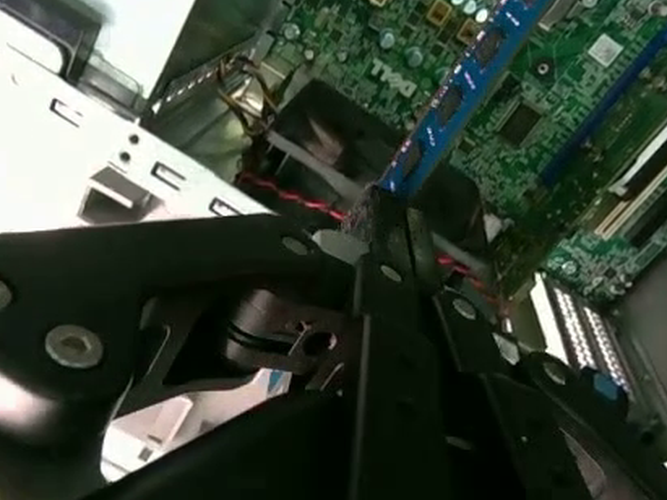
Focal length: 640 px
**Distance from camera: which is greater, the spot at pixel (247, 370) or the motherboard at (638, 38)?**
motherboard at (638, 38)

**What depth does the camera see the spot at pixel (59, 469) at, in centimeters? Digits only.**
7.1

**How far does the camera sit from the spot at pixel (398, 109), in centimeters? Digits only.**
34.9

**Is the spot at pixel (62, 456) or the spot at pixel (393, 283) the nearer one?**
spot at pixel (62, 456)

**Answer this for the image: the spot at pixel (41, 51) closer to the camera than the spot at pixel (41, 169)?**
yep

**How far do you reckon the spot at pixel (41, 169) is from the motherboard at (638, 38), in centimeters? Digits only.**
35.0

